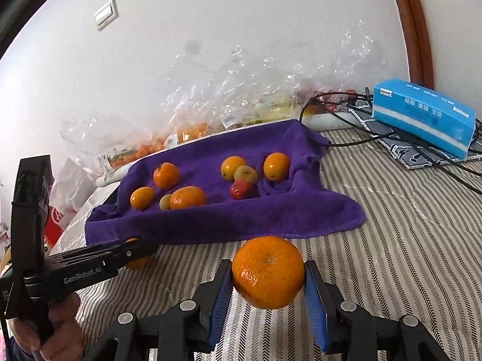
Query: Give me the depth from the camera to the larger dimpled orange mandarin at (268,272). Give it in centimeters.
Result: About 10 centimeters.
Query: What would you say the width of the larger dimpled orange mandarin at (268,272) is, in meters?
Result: 0.04 meters, roughly.
